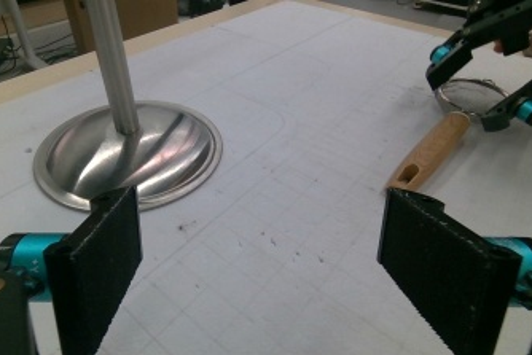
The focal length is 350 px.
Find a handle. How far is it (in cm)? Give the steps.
Position in the image: (434, 148)
Endpoints: (418, 144), (440, 163)
Apparent span = √((440 - 418)² + (163 - 144)²) = 29 px
Physical span ≈ 2.1 cm
Depth = focal length · physical span / apparent span = 350 · 2.1 / 29 = 25.3 cm
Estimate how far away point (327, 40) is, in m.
0.476
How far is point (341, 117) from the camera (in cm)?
33.0
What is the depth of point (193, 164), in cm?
26.7
